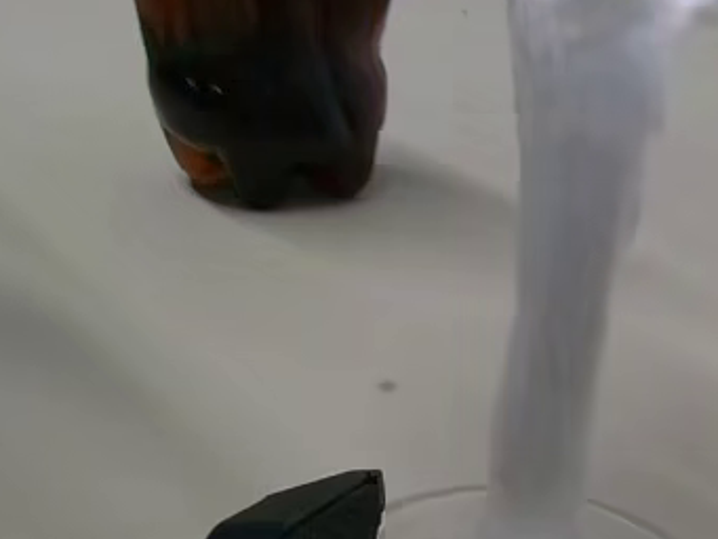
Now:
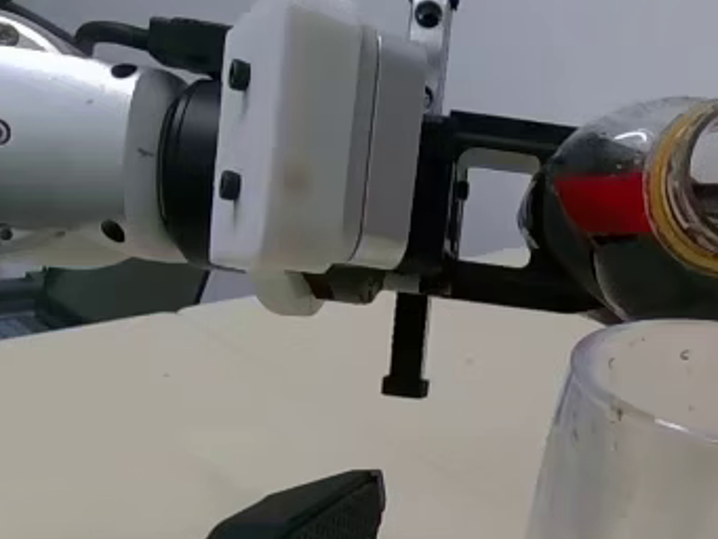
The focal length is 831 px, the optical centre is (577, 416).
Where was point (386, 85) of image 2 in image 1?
out of view
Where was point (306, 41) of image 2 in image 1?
out of view
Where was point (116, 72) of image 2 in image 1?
out of view
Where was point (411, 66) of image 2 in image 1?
out of view
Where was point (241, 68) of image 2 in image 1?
out of view
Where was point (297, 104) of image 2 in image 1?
out of view
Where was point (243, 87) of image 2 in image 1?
out of view
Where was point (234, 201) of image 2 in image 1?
out of view
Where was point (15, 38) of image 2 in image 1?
out of view
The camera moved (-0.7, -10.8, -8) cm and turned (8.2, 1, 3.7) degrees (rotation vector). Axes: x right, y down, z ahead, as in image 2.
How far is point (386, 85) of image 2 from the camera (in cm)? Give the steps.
Same point in image 1: out of view, so can't triangulate
Estimated depth ≈ 15.0 cm
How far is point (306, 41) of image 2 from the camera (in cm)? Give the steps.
Same point in image 1: out of view, so can't triangulate
Estimated depth ≈ 14.0 cm
